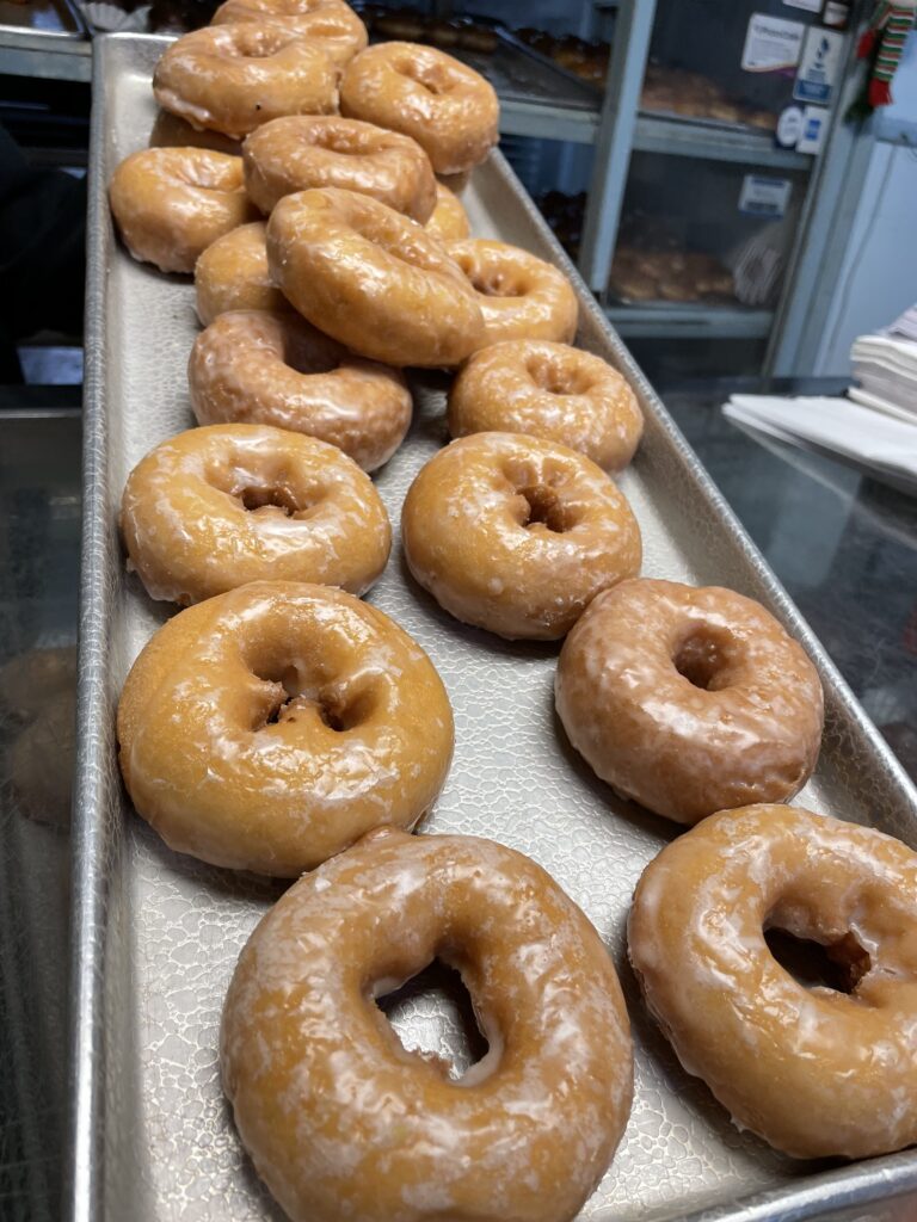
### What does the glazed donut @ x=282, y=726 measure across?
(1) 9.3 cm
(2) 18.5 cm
1

